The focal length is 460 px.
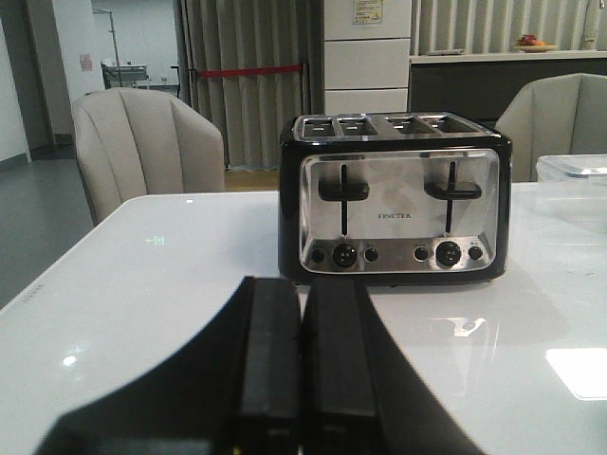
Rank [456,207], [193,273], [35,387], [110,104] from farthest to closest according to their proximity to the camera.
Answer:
[110,104], [193,273], [456,207], [35,387]

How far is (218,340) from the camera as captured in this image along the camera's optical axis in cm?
8.7

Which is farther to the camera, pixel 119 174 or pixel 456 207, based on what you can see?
pixel 119 174

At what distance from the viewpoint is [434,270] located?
51.8 cm

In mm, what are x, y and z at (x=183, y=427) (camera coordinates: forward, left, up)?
(61, 16, -29)

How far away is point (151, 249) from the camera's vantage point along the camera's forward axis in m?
0.674

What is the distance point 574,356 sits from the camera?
16.46 inches

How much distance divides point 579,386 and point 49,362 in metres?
0.462

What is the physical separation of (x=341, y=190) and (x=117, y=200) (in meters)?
1.134

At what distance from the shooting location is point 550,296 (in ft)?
1.708

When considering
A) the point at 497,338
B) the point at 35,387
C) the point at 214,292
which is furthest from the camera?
the point at 214,292

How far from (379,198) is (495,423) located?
9.40 inches

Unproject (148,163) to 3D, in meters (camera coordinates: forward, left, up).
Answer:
(1.578, 0.527, 0.145)

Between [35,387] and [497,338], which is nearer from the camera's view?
[35,387]

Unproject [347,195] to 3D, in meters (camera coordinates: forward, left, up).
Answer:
(0.484, -0.045, 0.011)

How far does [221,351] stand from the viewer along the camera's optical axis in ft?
0.273

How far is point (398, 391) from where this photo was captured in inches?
2.99

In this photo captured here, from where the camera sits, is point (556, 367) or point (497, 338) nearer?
point (556, 367)

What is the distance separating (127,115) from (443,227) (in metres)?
1.290

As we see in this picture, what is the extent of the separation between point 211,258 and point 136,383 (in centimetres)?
58.1

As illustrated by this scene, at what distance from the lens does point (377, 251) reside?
520 millimetres

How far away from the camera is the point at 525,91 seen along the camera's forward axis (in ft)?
5.409

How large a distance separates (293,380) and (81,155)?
1411 mm
